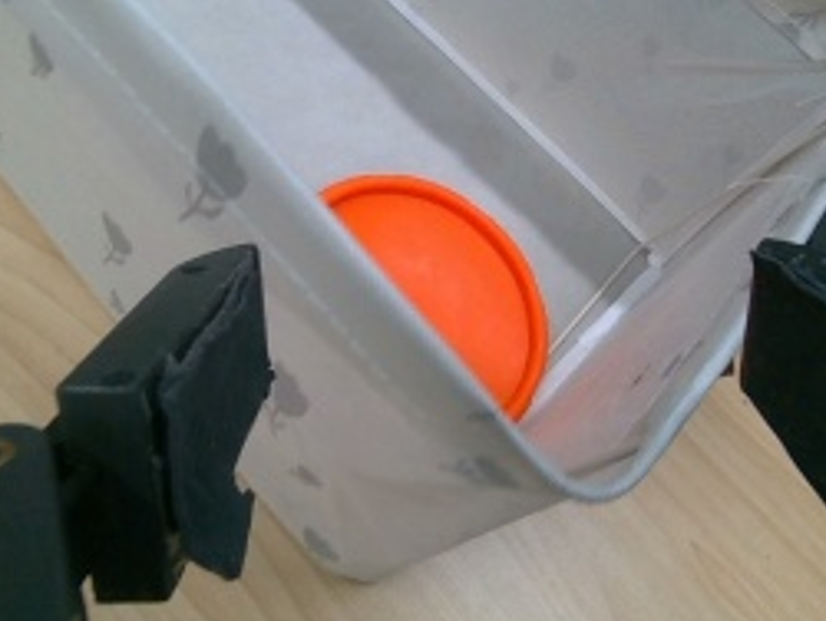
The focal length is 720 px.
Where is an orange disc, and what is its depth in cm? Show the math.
Pixel: (450, 279)
Edges: (379, 177), (544, 367)
Apparent size = √((544 − 379)² + (367 − 177)²) = 252 px
Real size ≈ 13.0 cm
Depth = focal length × real size ÷ apparent size = 720 × 13.0 ÷ 252 = 37.1 cm
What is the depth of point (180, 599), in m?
0.280
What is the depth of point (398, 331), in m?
0.158
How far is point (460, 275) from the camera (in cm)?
38.0
